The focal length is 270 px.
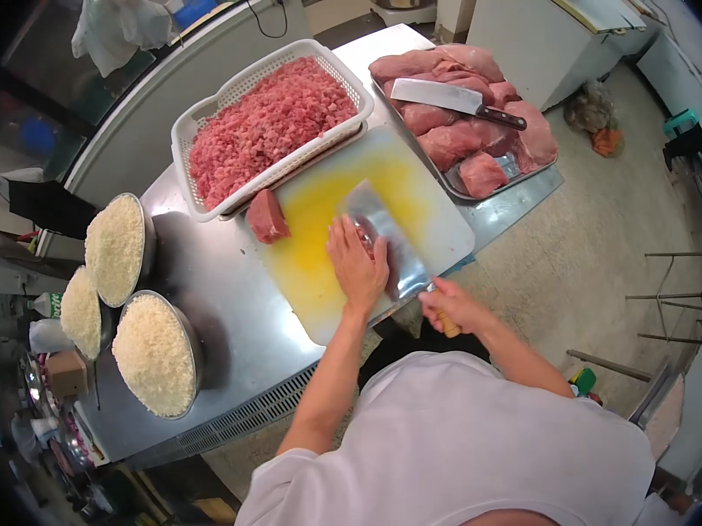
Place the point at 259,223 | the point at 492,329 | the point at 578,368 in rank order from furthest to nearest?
the point at 578,368
the point at 259,223
the point at 492,329

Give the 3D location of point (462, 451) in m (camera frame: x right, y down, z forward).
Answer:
(0.100, 0.174, 0.188)

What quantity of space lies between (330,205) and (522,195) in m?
0.44

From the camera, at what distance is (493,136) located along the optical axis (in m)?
0.49

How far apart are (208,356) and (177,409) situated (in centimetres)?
16.6

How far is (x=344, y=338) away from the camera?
441mm

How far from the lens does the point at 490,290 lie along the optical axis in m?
1.33

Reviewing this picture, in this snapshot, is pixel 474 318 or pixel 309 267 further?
pixel 309 267

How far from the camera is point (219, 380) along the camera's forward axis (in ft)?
1.91

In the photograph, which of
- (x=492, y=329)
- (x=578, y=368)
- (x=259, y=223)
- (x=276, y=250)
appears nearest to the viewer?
(x=492, y=329)

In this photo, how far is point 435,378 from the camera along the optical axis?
37.5 centimetres

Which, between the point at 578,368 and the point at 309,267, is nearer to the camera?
the point at 309,267

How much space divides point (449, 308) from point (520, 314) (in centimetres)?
119.2

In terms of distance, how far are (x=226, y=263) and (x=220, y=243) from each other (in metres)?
0.06

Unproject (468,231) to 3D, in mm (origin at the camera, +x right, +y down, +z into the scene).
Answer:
(238, -65, 512)

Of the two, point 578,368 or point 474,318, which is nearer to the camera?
point 474,318

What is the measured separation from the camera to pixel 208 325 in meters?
0.59

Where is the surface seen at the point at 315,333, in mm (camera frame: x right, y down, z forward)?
(-71, 141, 523)

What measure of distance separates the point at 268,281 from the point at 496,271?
4.141 feet

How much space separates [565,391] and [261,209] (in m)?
0.65

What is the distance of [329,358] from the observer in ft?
1.40

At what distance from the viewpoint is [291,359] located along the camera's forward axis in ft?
1.86

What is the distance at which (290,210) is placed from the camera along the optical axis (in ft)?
1.85
